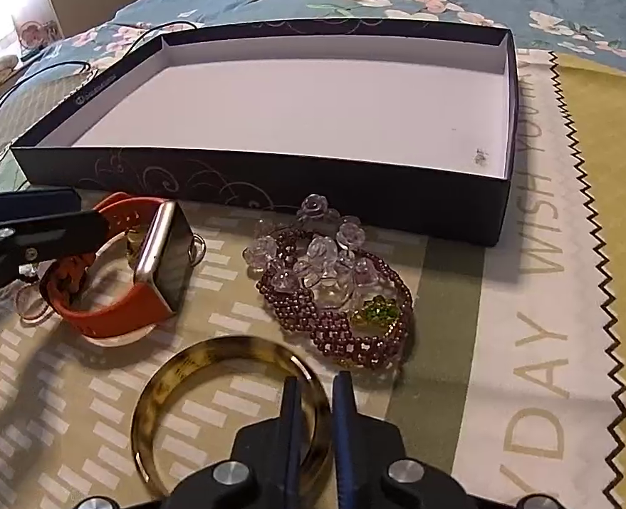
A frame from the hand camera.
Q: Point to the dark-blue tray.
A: x=238, y=181
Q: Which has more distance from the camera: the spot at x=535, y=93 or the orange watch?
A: the spot at x=535, y=93
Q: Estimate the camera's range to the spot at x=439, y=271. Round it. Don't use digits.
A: sixteen centimetres
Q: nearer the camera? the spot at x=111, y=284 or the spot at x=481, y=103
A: the spot at x=111, y=284
